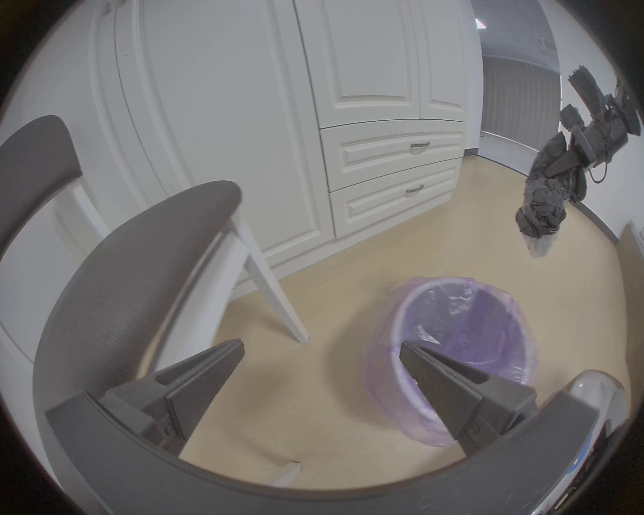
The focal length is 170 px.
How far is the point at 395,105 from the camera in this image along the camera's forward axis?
40.3cm

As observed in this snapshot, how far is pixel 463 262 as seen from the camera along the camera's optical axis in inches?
21.36

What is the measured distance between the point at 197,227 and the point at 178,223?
2.0 centimetres

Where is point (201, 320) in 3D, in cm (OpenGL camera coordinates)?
(-10.0, -5.2, -12.2)

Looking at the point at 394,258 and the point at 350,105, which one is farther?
the point at 394,258

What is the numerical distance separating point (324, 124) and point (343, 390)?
659 mm

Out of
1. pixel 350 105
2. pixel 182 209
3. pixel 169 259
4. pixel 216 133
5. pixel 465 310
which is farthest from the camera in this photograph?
pixel 350 105

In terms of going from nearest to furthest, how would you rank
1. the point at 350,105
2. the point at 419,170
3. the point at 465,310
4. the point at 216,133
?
the point at 465,310 → the point at 216,133 → the point at 350,105 → the point at 419,170

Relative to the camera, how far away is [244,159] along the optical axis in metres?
0.35

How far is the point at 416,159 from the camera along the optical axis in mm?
563

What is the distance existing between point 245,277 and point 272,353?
0.26 metres

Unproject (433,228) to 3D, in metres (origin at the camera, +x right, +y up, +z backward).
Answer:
(0.513, 0.138, -0.709)

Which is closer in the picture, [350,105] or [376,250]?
[350,105]

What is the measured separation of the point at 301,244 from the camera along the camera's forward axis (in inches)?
22.74

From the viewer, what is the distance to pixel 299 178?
43.9 cm

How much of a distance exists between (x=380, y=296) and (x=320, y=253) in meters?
0.27

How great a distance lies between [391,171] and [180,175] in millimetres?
631

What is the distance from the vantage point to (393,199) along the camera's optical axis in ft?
2.11

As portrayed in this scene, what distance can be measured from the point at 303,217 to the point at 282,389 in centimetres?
48.4

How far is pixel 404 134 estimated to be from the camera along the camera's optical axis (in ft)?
1.56

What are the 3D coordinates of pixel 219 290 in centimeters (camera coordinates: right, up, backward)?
(-9.9, -3.1, -15.2)

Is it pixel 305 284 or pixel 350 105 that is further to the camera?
pixel 305 284

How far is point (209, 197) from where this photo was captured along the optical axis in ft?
0.46
